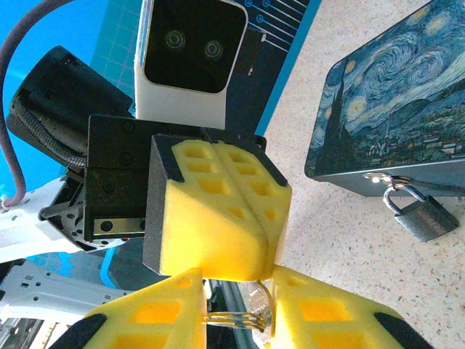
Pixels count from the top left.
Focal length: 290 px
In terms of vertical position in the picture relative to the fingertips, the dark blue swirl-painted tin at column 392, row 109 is further up.
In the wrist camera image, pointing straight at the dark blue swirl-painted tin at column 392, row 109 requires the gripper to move up.
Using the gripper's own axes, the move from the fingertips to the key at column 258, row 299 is 0.007 m to the right, 0.003 m down and 0.004 m back.
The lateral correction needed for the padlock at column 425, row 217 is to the right.
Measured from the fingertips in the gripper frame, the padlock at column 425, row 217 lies 0.141 m to the right, 0.047 m down and 0.108 m forward.
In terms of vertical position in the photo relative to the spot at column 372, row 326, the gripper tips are further up.
